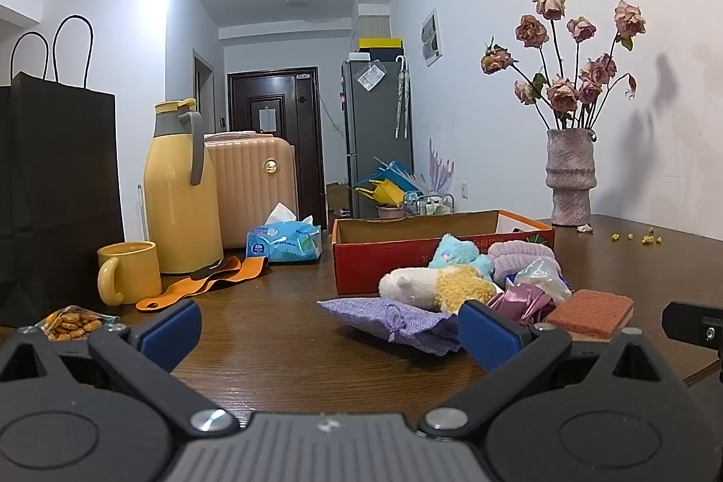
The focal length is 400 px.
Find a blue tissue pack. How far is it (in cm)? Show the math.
Location: (286, 242)
Opposite edges: (247, 242), (321, 242)
Apparent size = 321 − 247 = 74 px
Real size ≈ 13.2 cm
Distance from the camera = focal length × real size ÷ apparent size = 400 × 13.2 ÷ 74 = 71.4 cm
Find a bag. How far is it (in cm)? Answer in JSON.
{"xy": [43, 145], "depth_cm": 41.2}
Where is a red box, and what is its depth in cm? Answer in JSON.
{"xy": [370, 249], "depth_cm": 52.2}
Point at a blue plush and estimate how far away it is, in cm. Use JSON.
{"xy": [454, 252], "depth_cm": 48.7}
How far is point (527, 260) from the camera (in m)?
0.473
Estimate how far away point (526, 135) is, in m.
1.447
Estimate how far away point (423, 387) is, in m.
0.291
